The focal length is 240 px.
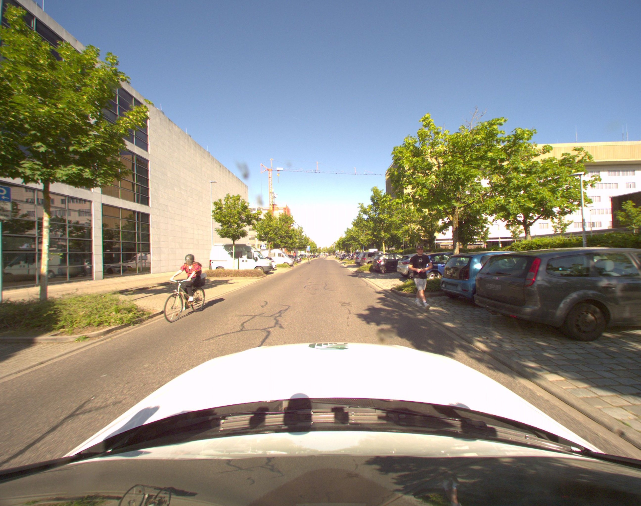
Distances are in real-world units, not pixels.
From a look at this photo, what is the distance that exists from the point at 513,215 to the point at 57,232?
6424 cm

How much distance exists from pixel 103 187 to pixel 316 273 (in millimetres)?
14651

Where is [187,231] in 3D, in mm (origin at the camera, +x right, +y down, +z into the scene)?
(-15580, -2253, 27214)

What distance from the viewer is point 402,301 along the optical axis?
25.3 ft

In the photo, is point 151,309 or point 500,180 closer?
point 151,309

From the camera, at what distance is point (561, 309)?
3.92m

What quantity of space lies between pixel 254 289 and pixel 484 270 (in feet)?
29.6

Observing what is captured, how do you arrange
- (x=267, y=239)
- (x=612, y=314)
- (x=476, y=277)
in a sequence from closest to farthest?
(x=612, y=314)
(x=476, y=277)
(x=267, y=239)

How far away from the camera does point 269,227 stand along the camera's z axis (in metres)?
30.3

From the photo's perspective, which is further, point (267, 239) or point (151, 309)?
point (267, 239)

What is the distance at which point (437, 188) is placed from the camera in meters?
9.69

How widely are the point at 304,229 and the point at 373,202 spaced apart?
43.0 m

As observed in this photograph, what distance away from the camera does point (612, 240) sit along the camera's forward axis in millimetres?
10722

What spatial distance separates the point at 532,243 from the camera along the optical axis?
14.8 metres

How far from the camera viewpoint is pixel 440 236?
69.2 m

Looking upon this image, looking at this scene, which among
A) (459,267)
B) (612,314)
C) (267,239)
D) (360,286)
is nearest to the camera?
(612,314)

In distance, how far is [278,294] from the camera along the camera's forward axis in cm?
946

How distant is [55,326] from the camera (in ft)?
17.0

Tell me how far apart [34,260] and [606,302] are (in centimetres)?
3324

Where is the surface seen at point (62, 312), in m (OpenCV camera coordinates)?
(-5.96, 1.38, 5.44)

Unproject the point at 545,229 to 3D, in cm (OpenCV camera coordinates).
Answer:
(6336, -623, 6901)

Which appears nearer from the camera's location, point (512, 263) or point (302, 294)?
point (512, 263)

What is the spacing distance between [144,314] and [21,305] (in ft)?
10.2
